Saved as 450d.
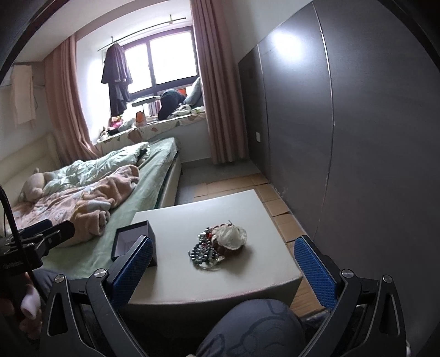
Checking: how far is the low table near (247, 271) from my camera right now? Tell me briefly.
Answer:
31.0 cm from the camera.
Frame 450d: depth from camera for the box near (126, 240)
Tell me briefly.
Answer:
Its depth is about 41.2 cm.
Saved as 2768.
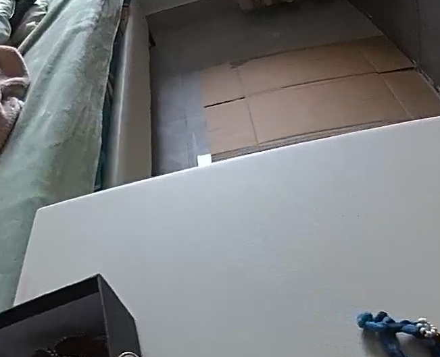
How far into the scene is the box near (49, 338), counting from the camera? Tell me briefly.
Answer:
About 24.2 cm.
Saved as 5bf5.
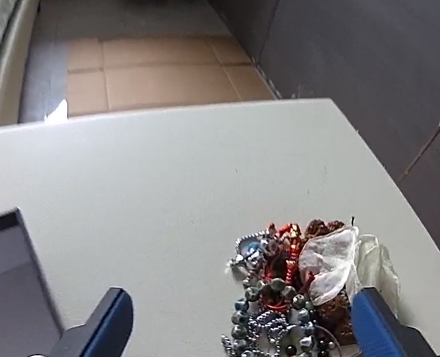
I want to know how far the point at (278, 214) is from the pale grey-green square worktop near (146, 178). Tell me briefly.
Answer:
Looks like 11.0 cm.
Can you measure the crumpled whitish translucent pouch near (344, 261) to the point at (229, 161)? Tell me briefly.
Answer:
I'd say 13.7 cm.
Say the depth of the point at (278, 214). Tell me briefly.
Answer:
It's roughly 28.0 cm from the lens.
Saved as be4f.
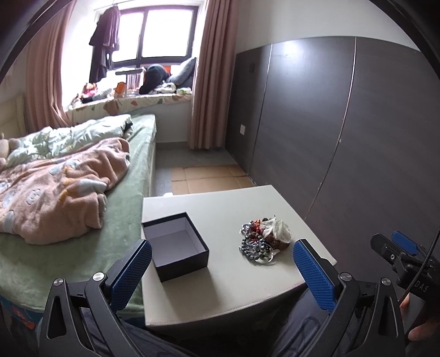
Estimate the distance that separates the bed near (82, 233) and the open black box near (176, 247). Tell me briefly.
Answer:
Estimated: 25.3 cm.
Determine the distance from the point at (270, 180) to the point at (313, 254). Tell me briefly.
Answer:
115.4 cm or so.
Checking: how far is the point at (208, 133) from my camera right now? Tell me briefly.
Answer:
It's 174.2 cm away.
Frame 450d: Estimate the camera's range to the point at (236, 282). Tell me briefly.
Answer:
I'd estimate 29.2 cm.
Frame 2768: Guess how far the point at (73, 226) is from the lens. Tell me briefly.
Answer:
Maybe 34.9 cm.
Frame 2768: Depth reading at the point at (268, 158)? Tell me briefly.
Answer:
The camera is 35.2 cm from the point at (268, 158).
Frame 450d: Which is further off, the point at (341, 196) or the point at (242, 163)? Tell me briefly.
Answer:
The point at (242, 163) is farther.
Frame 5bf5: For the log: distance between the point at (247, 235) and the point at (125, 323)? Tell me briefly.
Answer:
roughly 16.9 cm
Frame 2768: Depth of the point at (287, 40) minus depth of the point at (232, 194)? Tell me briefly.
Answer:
109.1 cm farther.
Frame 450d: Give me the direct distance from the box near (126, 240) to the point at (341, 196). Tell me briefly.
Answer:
Roughly 76.8 cm.
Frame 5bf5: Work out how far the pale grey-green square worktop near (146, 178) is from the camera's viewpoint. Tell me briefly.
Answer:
The camera is 28.0 cm from the pale grey-green square worktop near (146, 178).
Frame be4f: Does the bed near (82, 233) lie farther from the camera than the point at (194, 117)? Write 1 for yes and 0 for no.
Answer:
0
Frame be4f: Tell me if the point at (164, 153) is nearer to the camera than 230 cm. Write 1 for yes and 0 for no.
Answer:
1
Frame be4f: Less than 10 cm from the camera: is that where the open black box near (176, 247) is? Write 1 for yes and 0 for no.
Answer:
0
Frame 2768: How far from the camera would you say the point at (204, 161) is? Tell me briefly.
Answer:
106.5 cm or so.
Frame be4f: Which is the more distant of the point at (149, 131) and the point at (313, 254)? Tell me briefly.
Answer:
The point at (149, 131), I'd say.
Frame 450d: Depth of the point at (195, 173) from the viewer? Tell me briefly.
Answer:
190.5 cm from the camera.
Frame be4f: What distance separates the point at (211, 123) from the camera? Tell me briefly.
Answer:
Somewhere near 169.4 cm.
